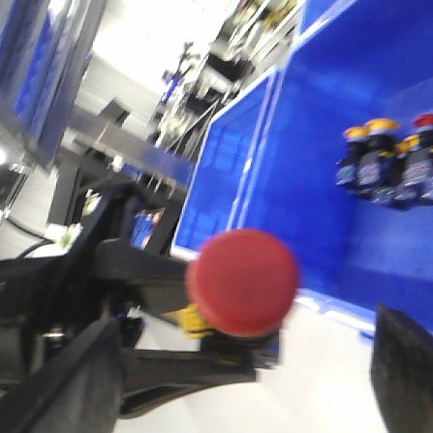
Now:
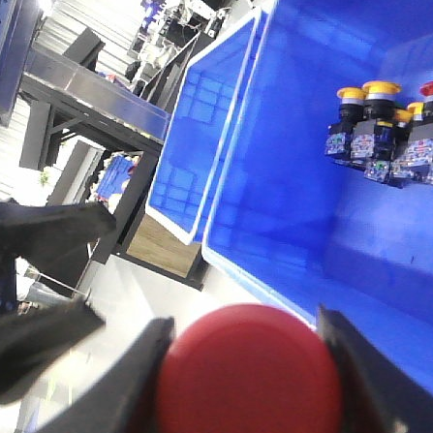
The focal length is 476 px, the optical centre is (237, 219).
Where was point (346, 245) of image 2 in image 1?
[359, 266]
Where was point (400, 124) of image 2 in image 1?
[400, 156]
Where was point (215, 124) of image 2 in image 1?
[235, 173]
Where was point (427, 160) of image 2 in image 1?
[424, 178]
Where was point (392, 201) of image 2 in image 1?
[398, 223]
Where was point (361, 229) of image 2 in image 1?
[372, 250]
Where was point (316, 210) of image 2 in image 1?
[330, 237]
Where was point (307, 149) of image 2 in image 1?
[320, 183]
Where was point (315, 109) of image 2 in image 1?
[326, 149]
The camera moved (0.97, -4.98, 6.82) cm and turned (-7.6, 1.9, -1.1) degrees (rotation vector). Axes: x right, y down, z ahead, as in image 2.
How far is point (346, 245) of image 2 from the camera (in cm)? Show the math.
Match in image 1: (359, 266)
Lens distortion: small
Without the rotation = (359, 266) rotated by (7.6, -1.9, 1.1) degrees = (341, 205)
Parallax in y = 205 - 245 = -40 px
Pixels from centre = 205 - 219 = -14 px
Depth = (focal length × move down - pixels from centre × move ahead) / parallax = (476 × (-4.98) - (-14) × 6.82) / (-40) = (-2370.48 - (-95.48)) / (-40) = -2275 / (-40) = 56.9 cm
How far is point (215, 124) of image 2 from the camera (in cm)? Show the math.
Match in image 1: (235, 173)
Lens distortion: small
Without the rotation = (235, 173) rotated by (7.6, -1.9, 1.1) degrees = (220, 108)
Parallax in y = 108 - 124 = -16 px
Pixels from centre = 108 - 219 = -111 px
Depth = (focal length × move down - pixels from centre × move ahead) / parallax = (476 × (-4.98) - (-111) × 6.82) / (-16) = (-2370.48 - (-757.02)) / (-16) = -1613.46 / (-16) = 100.8 cm
